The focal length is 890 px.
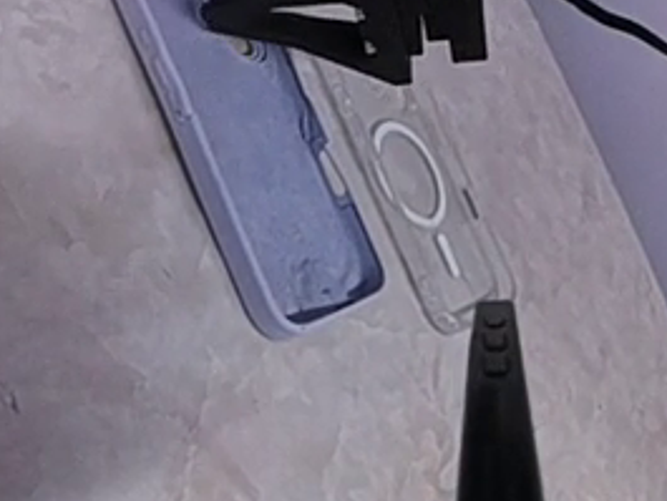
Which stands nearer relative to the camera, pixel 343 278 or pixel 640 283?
pixel 343 278

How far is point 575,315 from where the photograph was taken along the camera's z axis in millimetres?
508

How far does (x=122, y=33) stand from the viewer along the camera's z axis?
0.31 metres

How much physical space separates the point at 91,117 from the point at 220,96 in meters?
0.06

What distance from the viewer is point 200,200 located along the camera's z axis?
303 millimetres

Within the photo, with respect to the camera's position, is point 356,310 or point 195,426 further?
point 356,310

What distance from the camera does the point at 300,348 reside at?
1.027 ft

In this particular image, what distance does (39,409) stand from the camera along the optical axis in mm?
222

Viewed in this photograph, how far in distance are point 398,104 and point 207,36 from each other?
13.1 cm

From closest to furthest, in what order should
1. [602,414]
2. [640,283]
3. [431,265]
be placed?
[431,265]
[602,414]
[640,283]

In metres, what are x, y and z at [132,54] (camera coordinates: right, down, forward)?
(-0.072, -0.069, 0.306)

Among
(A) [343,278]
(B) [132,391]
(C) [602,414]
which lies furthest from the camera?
(C) [602,414]

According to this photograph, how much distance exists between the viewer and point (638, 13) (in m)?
0.70

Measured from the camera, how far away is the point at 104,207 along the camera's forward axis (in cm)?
26.8

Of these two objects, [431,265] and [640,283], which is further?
[640,283]

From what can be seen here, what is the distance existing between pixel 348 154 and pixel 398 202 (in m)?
0.04

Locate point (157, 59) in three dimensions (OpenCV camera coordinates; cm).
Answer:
(-6.2, -6.6, 30.2)

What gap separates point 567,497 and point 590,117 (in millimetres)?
428

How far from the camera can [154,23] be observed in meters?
0.30

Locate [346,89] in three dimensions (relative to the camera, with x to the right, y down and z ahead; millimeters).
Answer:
(5, -73, 404)

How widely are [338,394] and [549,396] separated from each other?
0.17 meters

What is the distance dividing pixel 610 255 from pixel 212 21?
0.37 meters

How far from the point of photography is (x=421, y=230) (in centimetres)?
40.6
